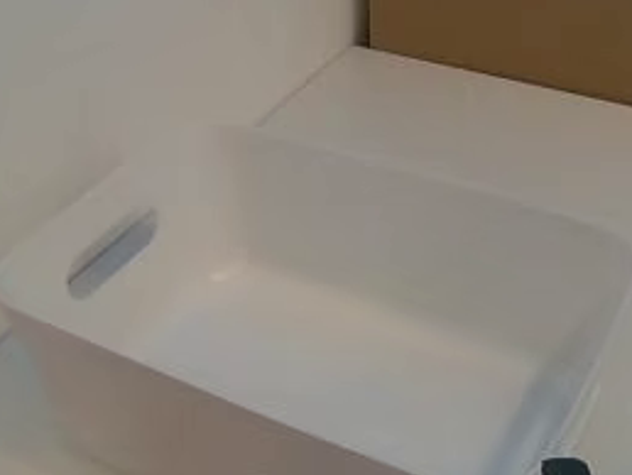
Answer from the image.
how far away is pixel column 175, row 402 from pixel column 491, row 415
I need it in centimeters. A rough figure will do. Format: JSON Answer: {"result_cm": 20}
How far back from the lens is pixel column 527, row 187 (centimeters)? A rough figure will do. Format: JSON Answer: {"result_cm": 74}
Work out which of pixel column 491, row 415 and pixel column 175, row 402 is closer to the camera. Format: JSON Answer: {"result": "pixel column 175, row 402"}
What's the camera's distance to pixel column 331, row 69 (centimeters)? A rough figure will do. Format: JSON Answer: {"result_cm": 90}
